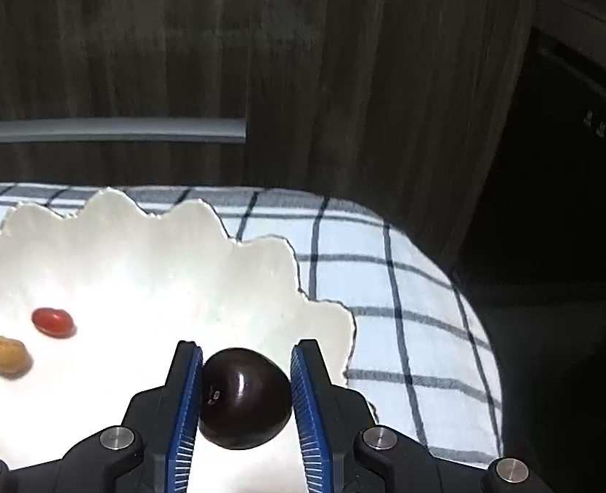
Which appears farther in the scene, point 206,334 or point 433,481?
point 206,334

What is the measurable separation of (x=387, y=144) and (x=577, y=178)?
0.31 m

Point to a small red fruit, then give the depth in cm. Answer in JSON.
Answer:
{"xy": [53, 321], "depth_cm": 25.3}

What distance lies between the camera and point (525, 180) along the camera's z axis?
0.60 m

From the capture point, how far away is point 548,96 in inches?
20.35

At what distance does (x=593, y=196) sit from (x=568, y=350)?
195 mm

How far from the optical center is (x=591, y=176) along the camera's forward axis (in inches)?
17.81

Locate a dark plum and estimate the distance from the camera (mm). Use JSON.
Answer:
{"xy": [245, 406], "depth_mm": 107}

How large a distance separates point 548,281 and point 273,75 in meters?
0.48

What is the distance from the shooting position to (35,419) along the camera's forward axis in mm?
212

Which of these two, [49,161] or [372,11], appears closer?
[372,11]

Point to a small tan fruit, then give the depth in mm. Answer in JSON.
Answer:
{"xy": [8, 355], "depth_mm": 221}

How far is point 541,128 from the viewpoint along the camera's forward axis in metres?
0.55

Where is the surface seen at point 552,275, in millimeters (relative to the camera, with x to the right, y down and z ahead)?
(340, 41, 540)

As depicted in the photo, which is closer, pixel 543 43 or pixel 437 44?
pixel 543 43

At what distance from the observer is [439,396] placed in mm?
268

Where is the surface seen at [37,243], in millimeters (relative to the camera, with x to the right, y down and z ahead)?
(-177, -1, 263)

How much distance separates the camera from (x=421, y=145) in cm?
70.2

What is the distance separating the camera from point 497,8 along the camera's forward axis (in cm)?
55.3

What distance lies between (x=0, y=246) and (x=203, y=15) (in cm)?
42.6
